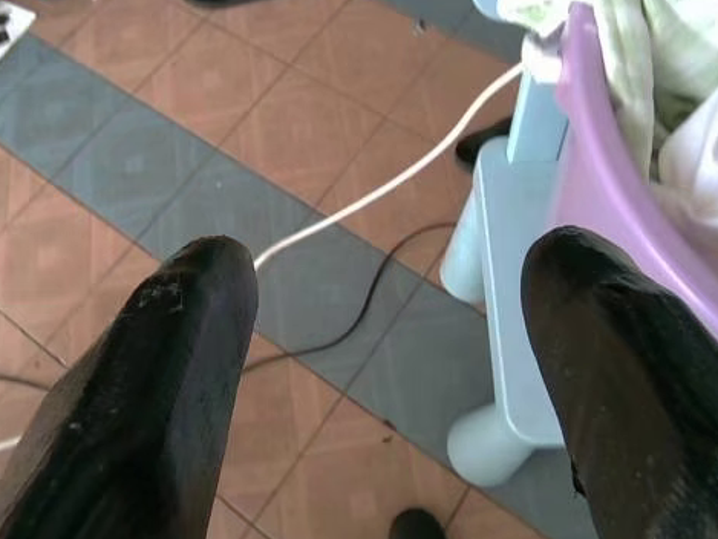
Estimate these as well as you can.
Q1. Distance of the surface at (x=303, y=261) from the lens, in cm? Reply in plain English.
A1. Somewhere near 90.8cm.

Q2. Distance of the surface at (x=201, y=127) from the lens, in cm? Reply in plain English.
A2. Somewhere near 99.2cm.

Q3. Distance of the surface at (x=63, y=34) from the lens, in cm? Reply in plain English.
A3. Somewhere near 107.0cm.

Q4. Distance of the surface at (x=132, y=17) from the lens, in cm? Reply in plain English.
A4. Somewhere near 107.1cm.

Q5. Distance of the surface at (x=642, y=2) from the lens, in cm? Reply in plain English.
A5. Somewhere near 25.2cm.

